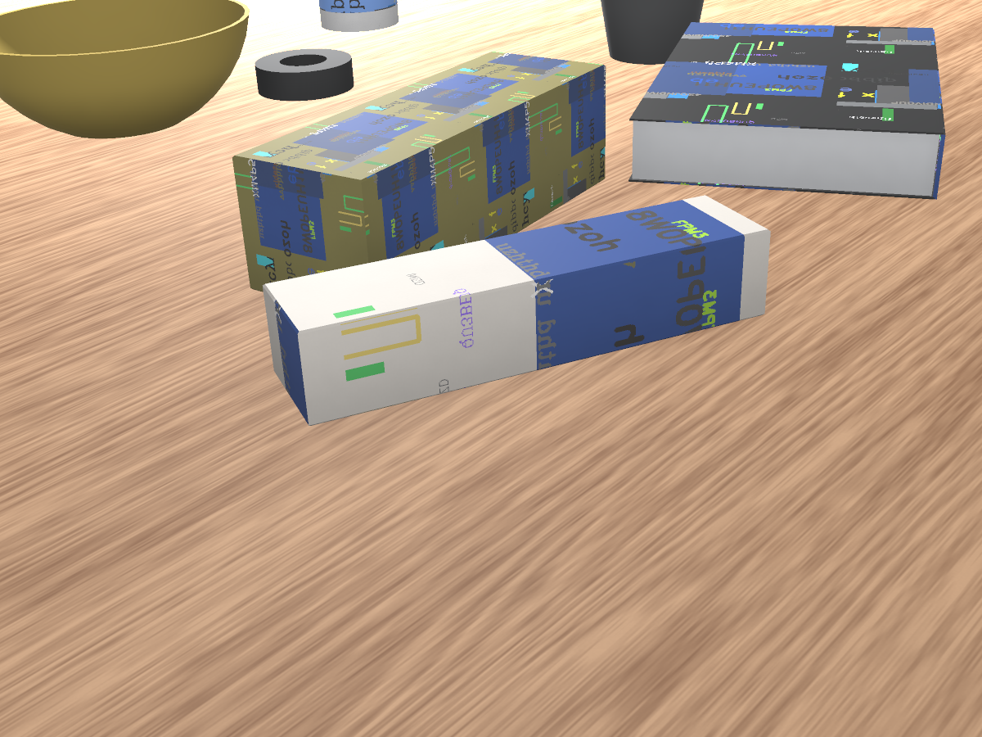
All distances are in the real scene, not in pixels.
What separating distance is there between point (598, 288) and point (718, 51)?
1.140ft

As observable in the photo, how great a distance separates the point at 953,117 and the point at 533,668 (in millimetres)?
538

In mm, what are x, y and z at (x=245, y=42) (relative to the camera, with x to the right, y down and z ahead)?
(-193, -257, 977)

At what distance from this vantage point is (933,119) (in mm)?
619

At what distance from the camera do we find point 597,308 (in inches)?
18.47

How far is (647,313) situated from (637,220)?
1.74 inches

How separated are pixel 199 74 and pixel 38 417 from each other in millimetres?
340

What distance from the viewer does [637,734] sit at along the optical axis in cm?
30.2

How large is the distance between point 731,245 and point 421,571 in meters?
0.198

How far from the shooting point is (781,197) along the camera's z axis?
0.625 m

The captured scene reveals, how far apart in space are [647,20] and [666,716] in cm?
63.7

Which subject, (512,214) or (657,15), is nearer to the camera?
(512,214)

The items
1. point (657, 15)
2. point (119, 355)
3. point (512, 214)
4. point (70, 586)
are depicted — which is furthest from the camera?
point (657, 15)

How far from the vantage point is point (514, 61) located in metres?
0.644

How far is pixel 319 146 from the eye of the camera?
0.526m

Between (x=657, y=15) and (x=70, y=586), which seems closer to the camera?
(x=70, y=586)

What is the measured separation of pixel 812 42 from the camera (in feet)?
2.524

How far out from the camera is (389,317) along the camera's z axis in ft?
1.423

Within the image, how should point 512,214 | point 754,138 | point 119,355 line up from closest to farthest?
1. point 119,355
2. point 512,214
3. point 754,138

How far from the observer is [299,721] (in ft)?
1.016

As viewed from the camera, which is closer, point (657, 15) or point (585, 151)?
point (585, 151)

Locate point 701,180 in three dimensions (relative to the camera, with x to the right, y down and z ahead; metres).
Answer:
(0.110, -0.098, 0.646)

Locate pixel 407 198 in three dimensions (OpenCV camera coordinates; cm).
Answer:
(-3.5, -7.0, 51.3)
